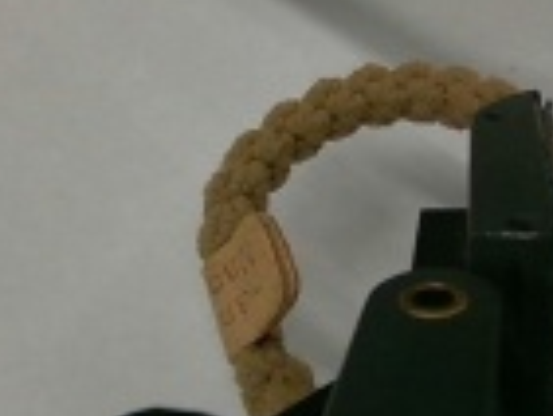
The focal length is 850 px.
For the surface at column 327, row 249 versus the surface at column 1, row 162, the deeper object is the surface at column 1, row 162.
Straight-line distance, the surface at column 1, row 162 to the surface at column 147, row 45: three centimetres.
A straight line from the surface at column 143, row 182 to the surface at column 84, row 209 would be one centimetre long.
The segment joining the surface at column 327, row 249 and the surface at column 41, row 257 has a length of five centimetres.
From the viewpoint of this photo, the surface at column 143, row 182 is sixteen centimetres away.
